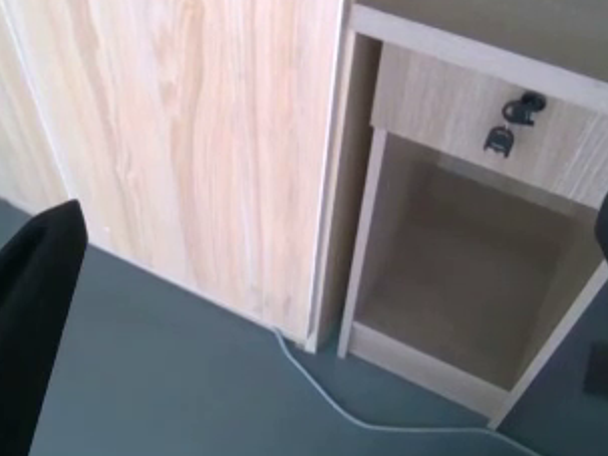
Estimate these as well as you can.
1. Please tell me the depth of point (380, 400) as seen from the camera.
44.8 inches
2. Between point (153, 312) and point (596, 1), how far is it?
35.5 inches
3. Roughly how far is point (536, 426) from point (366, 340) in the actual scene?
12.9 inches
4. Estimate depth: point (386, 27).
23.3 inches
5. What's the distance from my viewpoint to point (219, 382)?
45.1 inches
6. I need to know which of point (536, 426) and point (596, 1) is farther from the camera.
point (536, 426)
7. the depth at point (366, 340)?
43.2 inches
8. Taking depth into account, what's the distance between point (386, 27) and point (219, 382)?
29.5 inches
